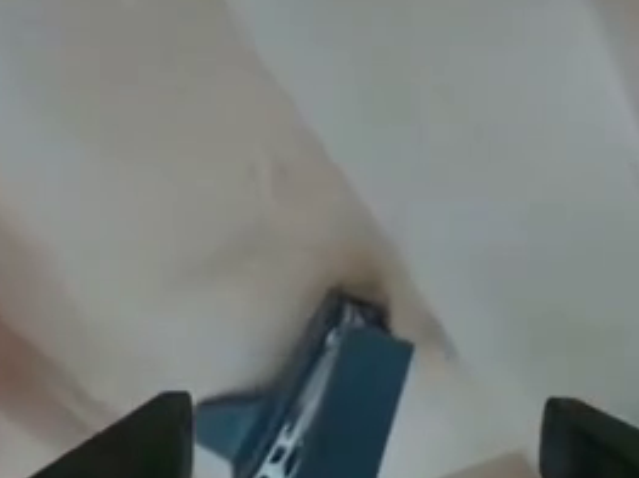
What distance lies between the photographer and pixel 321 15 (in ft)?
0.315

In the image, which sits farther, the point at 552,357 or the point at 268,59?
the point at 552,357

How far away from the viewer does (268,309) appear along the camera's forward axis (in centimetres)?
12.2

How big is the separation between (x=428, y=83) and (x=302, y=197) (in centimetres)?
2.3

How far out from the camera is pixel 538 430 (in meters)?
0.141

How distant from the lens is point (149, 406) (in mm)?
97

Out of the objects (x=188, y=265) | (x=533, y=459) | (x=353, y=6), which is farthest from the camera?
(x=533, y=459)

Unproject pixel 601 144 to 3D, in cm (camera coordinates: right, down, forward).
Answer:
(3.8, -1.3, 10.8)

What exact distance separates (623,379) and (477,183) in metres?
0.049

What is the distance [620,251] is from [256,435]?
2.63 inches

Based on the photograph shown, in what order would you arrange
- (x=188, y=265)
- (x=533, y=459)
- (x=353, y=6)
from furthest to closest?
(x=533, y=459), (x=188, y=265), (x=353, y=6)

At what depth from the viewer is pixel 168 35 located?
0.096 m

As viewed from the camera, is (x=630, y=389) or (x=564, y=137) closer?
(x=564, y=137)

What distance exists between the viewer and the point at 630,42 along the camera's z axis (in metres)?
0.100

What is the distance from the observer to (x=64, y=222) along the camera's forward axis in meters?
0.112

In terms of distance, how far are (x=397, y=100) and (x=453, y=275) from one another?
0.100ft

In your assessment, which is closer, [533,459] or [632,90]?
[632,90]

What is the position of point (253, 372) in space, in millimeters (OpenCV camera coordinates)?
(-11, 22, 130)

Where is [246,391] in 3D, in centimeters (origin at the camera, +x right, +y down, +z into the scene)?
(-1.3, 2.6, 13.2)

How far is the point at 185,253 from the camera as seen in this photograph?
0.115 m

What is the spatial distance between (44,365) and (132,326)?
0.058 feet

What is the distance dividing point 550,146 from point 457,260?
22 millimetres

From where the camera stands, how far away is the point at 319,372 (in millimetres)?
124
